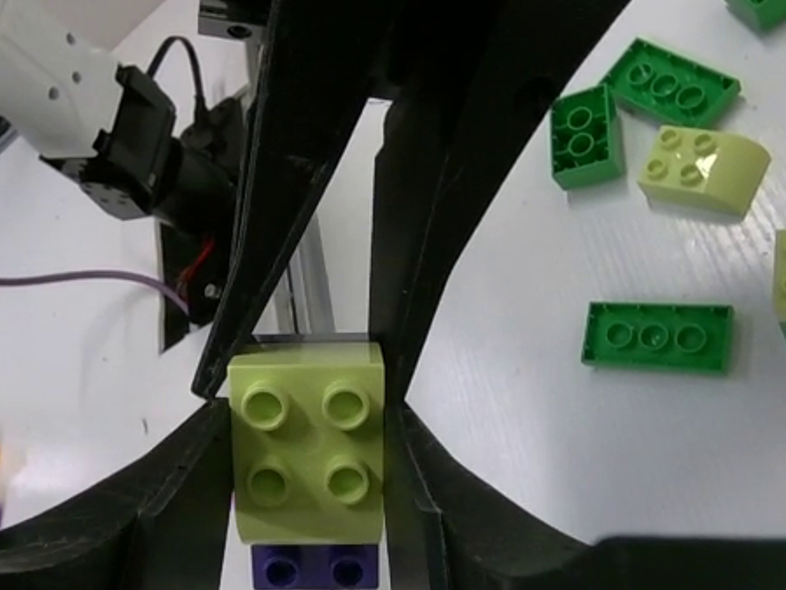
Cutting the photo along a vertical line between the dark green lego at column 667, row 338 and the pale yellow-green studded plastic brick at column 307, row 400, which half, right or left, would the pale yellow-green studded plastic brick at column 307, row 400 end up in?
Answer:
left
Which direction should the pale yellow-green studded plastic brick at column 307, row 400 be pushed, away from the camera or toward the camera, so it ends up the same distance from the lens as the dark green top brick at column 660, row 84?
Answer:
away from the camera
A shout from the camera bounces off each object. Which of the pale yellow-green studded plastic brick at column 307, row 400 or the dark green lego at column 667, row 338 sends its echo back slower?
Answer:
the dark green lego
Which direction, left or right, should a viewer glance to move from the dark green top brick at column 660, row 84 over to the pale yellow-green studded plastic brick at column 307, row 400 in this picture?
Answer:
left
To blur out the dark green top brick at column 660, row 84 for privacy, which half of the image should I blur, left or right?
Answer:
right
